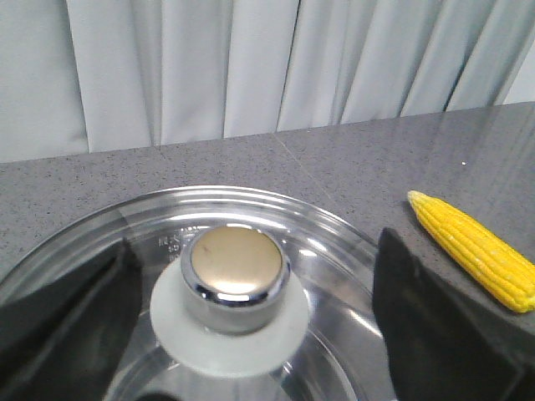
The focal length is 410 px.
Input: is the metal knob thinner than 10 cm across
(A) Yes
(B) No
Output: A
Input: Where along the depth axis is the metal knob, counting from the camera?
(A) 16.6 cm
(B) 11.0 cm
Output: A
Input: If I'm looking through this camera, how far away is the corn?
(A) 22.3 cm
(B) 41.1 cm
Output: B
